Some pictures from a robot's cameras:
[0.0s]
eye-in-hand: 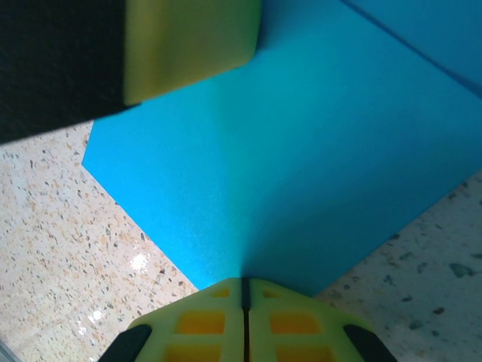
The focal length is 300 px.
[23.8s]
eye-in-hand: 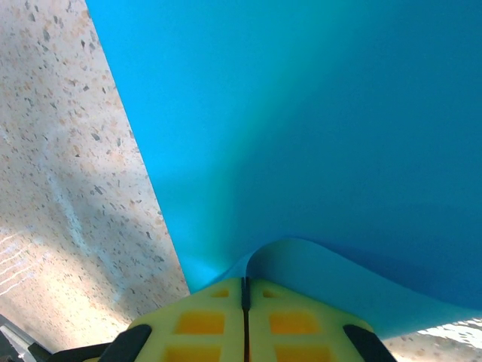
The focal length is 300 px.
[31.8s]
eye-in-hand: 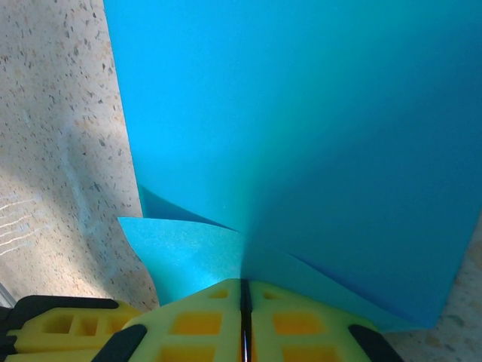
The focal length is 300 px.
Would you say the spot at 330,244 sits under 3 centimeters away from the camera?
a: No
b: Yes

a

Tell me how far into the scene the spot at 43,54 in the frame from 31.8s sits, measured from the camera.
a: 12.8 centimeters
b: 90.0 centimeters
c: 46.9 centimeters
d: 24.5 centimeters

a

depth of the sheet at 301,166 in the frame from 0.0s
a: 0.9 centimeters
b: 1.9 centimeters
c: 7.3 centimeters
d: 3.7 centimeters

c

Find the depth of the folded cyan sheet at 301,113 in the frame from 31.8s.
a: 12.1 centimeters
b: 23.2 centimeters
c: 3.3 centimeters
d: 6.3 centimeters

d

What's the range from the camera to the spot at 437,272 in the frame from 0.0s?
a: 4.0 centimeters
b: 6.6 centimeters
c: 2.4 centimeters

b

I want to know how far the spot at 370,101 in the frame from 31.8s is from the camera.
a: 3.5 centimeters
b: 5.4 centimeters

b

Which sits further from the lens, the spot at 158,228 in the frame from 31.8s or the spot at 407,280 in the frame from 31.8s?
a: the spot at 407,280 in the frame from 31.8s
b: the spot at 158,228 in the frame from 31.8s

b

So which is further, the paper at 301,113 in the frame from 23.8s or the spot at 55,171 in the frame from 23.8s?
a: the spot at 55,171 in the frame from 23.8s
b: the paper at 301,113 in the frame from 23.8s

a

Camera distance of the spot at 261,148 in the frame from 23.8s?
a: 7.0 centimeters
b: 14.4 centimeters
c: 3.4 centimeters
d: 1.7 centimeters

a

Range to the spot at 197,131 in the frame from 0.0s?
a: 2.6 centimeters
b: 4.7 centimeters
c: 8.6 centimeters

c

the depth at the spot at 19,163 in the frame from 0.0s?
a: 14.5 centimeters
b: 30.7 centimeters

a

